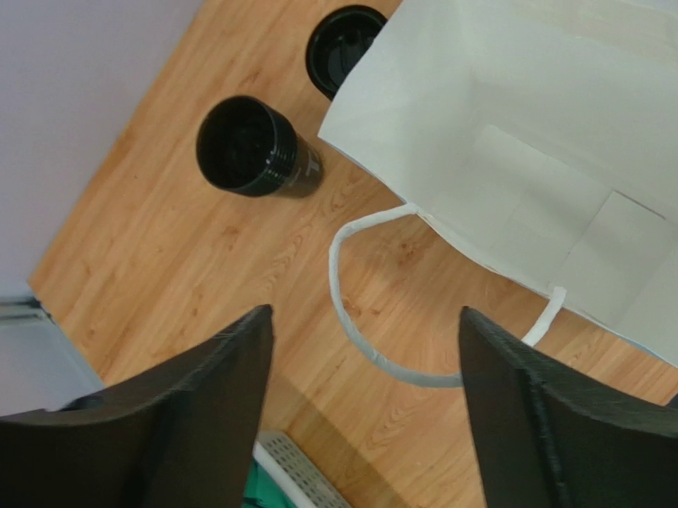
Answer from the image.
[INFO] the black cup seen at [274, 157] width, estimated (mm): 108
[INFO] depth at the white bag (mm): 279
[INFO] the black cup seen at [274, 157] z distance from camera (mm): 409
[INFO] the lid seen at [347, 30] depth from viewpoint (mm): 444
